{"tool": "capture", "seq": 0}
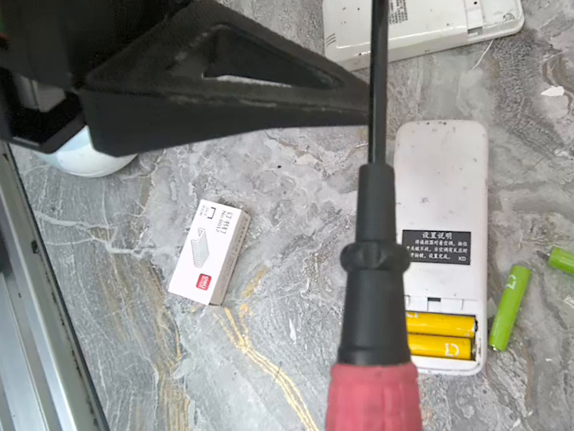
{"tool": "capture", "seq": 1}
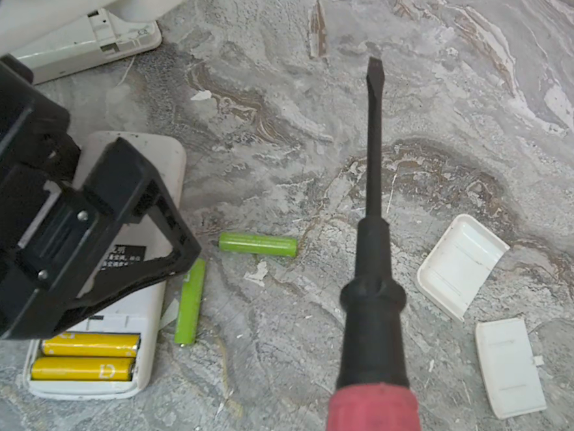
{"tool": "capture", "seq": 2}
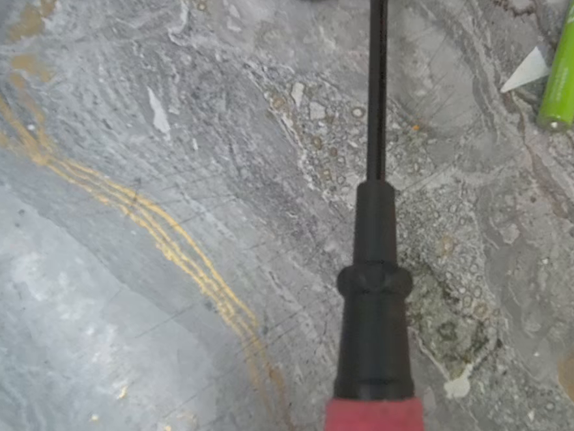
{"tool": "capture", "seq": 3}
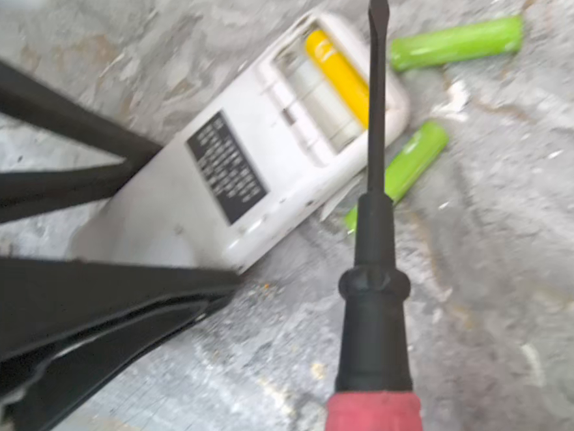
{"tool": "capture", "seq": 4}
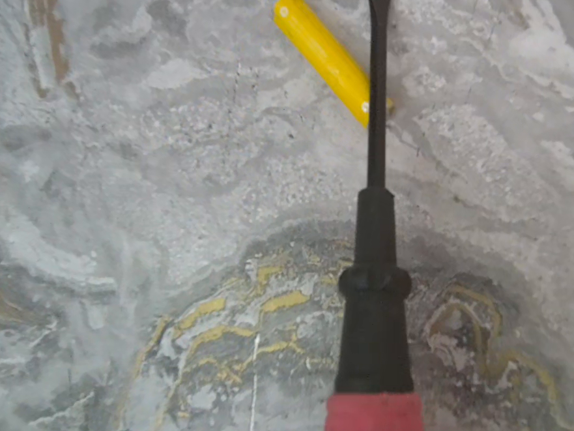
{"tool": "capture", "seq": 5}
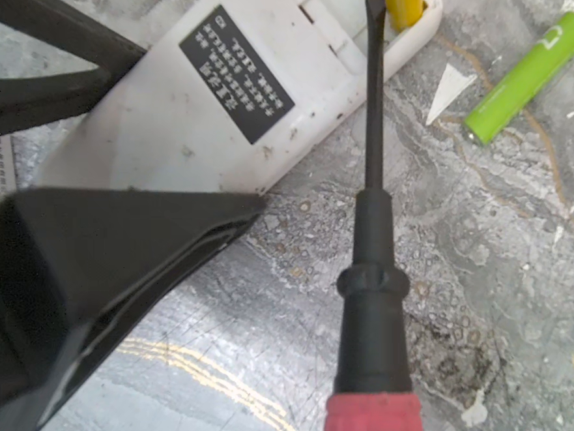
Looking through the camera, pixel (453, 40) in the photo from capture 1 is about 31.5 cm away.
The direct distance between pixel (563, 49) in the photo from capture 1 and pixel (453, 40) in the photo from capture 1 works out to 9.1 cm.
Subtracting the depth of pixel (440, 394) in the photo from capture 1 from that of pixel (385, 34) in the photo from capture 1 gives 9.1 cm.
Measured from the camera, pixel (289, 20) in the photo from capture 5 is 12.9 cm away.
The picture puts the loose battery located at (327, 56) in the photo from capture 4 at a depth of 12.3 cm.
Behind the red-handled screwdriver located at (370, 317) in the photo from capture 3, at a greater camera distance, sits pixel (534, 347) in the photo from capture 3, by 3.5 cm.
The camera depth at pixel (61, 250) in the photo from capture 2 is 12.7 cm.
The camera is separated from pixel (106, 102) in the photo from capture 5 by 14.7 cm.
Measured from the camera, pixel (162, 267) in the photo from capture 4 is 14.0 cm away.
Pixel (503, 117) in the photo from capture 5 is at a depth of 11.8 cm.
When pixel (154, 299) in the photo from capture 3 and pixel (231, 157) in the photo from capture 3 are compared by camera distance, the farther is pixel (231, 157) in the photo from capture 3.
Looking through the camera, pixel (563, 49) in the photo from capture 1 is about 31.1 cm away.
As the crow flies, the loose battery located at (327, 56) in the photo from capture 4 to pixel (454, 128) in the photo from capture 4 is 4.0 cm.
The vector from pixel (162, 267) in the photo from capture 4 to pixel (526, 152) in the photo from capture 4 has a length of 11.0 cm.
